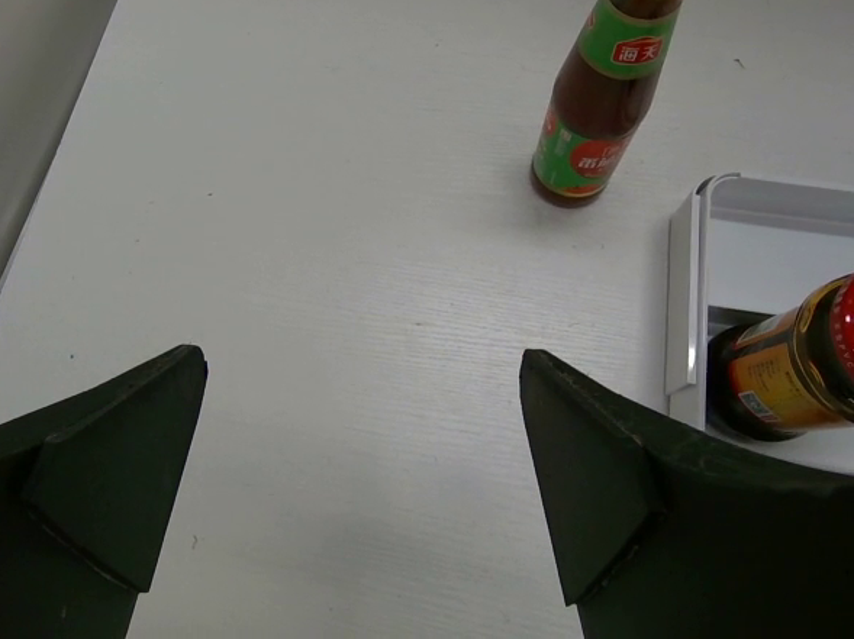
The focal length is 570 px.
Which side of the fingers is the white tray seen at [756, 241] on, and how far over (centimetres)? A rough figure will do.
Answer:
The left-right offset of the white tray seen at [756, 241] with respect to the end effector is 25 cm right.
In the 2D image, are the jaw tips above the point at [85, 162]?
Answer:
Nope.
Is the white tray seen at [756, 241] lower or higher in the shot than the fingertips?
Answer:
In the shot, the white tray seen at [756, 241] appears higher than the fingertips.
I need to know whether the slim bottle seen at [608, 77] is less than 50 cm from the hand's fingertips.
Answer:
Yep.
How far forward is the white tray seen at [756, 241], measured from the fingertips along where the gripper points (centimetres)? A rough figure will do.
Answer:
The along-axis distance from the fingertips to the white tray seen at [756, 241] works out to 18 cm.
